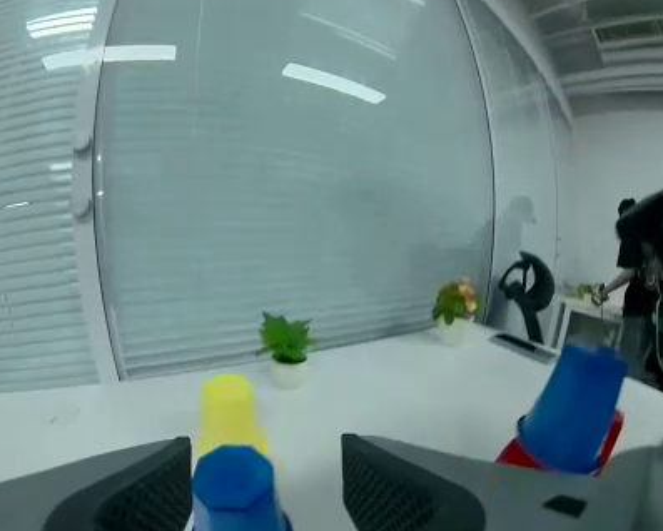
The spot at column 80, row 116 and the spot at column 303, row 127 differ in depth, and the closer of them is the spot at column 80, row 116.
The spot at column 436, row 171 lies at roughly 66 centimeters from the camera.
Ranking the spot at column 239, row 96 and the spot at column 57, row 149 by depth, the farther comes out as the spot at column 239, row 96.
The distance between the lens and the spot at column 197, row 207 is 35 centimeters.
